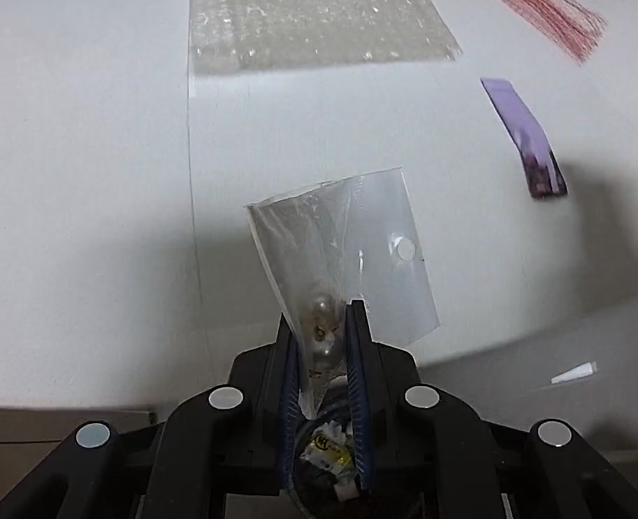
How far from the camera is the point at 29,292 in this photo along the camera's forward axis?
18.8 centimetres

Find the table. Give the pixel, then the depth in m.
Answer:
(45, 149), 0.217 m

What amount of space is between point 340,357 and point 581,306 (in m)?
0.183

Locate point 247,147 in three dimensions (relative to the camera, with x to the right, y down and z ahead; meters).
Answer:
(-0.040, -0.062, 0.233)

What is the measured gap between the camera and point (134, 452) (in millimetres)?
72

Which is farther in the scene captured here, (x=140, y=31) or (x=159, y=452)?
(x=140, y=31)

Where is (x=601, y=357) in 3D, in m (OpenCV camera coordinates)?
(0.820, 0.308, 1.043)

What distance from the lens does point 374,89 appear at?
260mm

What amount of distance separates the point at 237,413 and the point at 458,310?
16.4 centimetres

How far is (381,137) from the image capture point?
24.7 centimetres

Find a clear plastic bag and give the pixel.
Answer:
[346,240]

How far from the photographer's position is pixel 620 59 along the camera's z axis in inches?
13.08

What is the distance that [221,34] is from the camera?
0.263 metres

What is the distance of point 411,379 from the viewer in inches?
3.46

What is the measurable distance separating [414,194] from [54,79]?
0.251 metres

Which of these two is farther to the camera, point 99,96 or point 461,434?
point 99,96

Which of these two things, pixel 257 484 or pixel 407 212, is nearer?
pixel 257 484

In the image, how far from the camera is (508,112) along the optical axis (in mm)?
270

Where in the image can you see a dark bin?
[349, 499]

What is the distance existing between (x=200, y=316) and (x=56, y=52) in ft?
0.741
